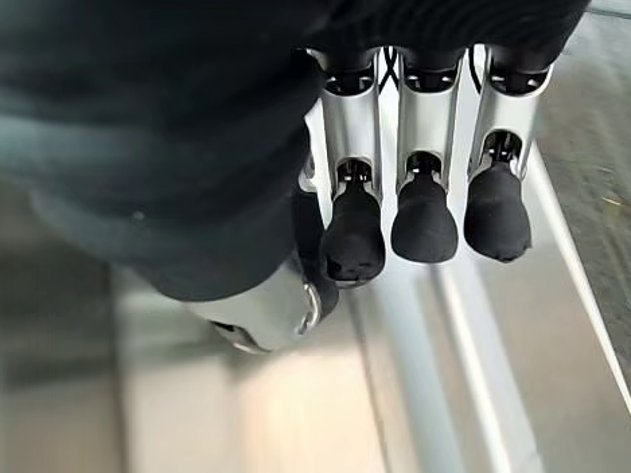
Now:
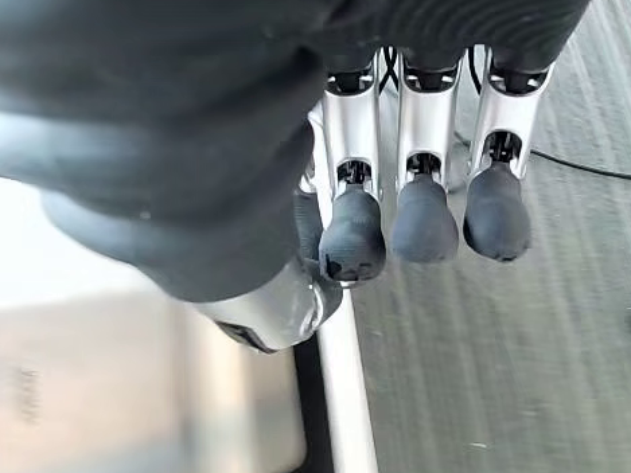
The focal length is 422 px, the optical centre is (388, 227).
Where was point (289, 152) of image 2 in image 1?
on the gripper
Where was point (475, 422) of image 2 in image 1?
out of view
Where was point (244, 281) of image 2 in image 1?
on the gripper
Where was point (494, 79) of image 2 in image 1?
on the gripper
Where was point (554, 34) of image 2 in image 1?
on the gripper
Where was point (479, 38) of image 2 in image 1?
on the gripper
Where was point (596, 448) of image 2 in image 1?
out of view
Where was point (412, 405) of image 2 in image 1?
out of view
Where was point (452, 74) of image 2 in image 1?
on the gripper
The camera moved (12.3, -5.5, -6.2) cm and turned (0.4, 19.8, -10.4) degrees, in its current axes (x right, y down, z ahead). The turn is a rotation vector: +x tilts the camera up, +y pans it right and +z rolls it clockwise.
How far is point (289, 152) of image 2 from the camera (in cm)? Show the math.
Same point in image 1: it moves with the camera, so can't triangulate
Estimated depth ≈ 6.4 cm
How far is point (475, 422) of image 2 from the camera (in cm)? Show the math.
Same point in image 1: out of view, so can't triangulate
Estimated depth ≈ 63.3 cm
